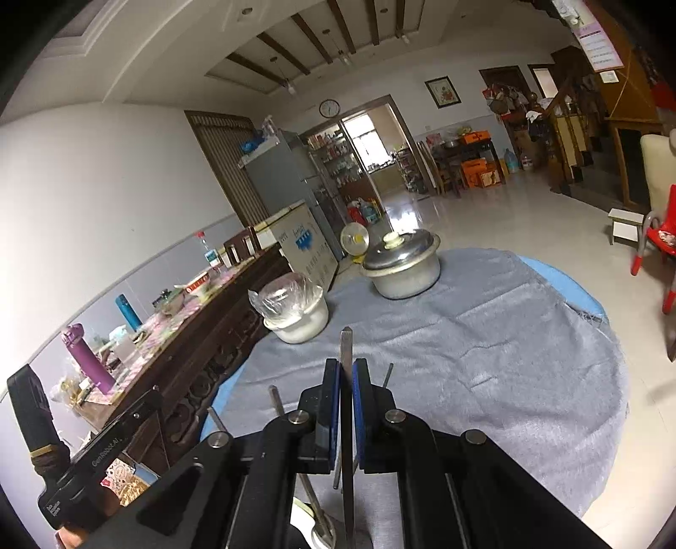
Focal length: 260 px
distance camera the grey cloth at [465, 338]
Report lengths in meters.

0.420 m.

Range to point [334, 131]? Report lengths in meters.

4.128 m.

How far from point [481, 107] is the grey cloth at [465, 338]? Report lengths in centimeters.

506.6 cm.

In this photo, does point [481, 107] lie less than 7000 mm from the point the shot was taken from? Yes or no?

Yes.

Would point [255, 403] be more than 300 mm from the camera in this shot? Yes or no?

Yes.

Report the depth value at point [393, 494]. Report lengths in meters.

0.249 m.

